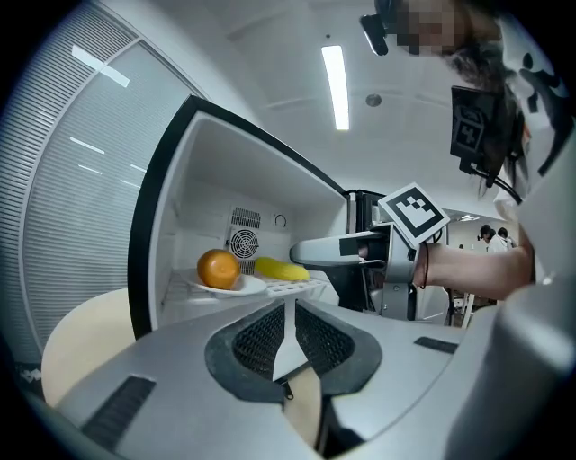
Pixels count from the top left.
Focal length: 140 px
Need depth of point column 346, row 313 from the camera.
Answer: Close to 7.8cm.
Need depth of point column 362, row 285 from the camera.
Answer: Close to 17.6cm.
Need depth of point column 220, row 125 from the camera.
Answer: Close to 13.7cm.
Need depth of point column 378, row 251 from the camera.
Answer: Close to 13.9cm.
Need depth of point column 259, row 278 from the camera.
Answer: Close to 34.5cm.
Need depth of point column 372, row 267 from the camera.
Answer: Close to 14.0cm.
